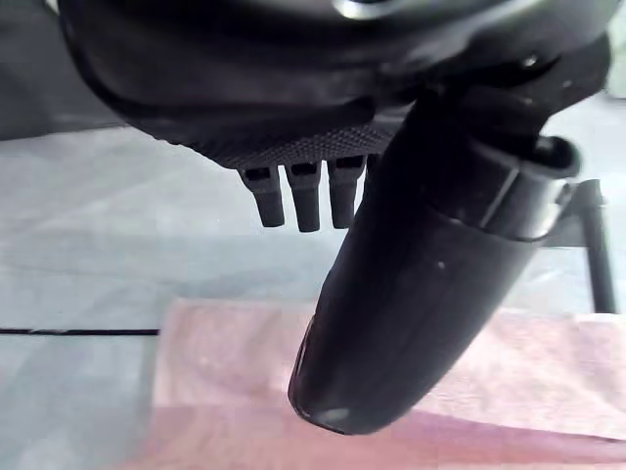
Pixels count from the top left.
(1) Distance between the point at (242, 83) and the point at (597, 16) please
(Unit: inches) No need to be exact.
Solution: 2 in or so.
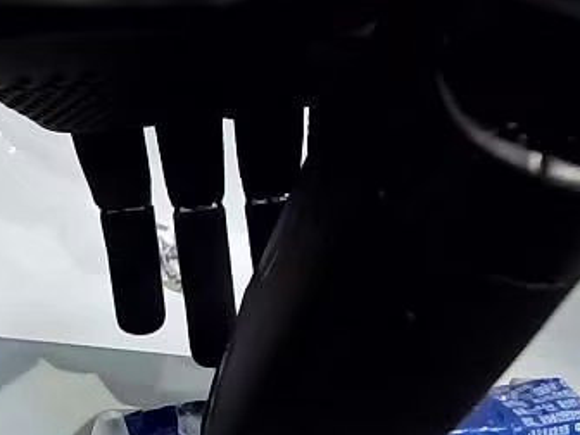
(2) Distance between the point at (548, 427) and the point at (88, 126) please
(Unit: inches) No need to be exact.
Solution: 7 in or so.
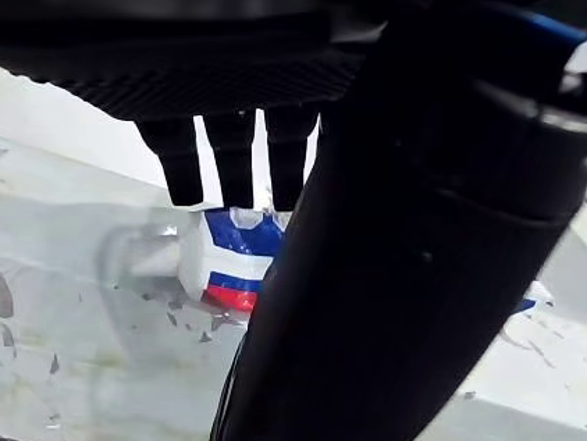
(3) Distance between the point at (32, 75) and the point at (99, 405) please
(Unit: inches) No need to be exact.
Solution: 7 in or so.
